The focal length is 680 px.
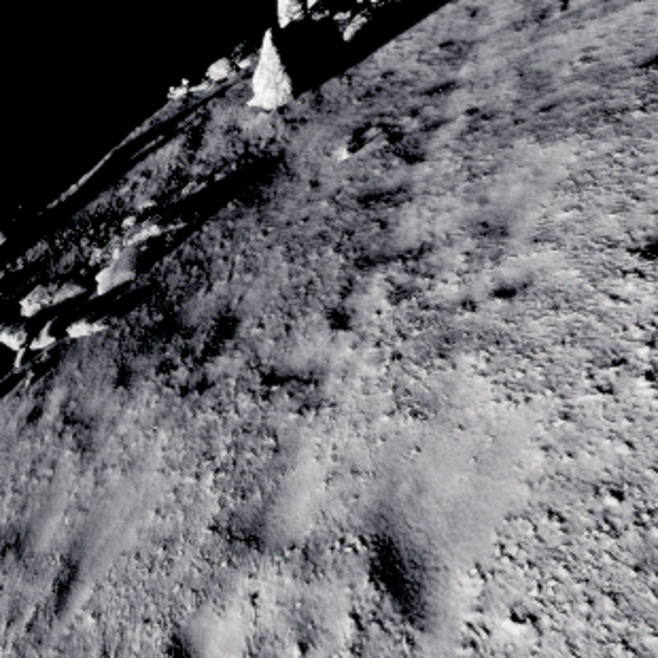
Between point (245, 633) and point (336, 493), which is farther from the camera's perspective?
point (336, 493)

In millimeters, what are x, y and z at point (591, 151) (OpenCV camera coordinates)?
(2631, -1876, 7498)

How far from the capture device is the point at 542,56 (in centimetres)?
1131

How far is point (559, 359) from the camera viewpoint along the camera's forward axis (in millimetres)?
5319

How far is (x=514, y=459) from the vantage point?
4822 millimetres

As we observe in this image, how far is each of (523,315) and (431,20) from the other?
603 inches

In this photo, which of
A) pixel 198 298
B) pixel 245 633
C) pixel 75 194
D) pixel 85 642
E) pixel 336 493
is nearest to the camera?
pixel 245 633

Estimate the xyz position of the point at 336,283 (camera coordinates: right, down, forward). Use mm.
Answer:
(37, -628, 9076)

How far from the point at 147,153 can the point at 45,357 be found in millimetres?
11299

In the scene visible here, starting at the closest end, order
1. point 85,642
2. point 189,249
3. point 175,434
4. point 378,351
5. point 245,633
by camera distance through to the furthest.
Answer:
point 245,633
point 85,642
point 378,351
point 175,434
point 189,249

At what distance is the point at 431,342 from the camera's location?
259 inches

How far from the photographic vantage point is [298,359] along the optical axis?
801 centimetres

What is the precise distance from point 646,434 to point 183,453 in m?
4.93

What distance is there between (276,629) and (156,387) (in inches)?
210

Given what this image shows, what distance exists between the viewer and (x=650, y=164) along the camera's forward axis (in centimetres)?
657

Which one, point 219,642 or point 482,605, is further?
point 219,642

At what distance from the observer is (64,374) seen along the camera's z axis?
1173 cm

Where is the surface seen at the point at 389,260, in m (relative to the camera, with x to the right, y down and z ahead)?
(0.69, -0.89, 8.72)

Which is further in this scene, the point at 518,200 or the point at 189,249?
the point at 189,249

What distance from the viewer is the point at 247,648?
502cm

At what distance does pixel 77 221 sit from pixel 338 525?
17269 millimetres

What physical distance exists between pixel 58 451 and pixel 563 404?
7.35 metres

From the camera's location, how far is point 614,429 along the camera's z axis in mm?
4519
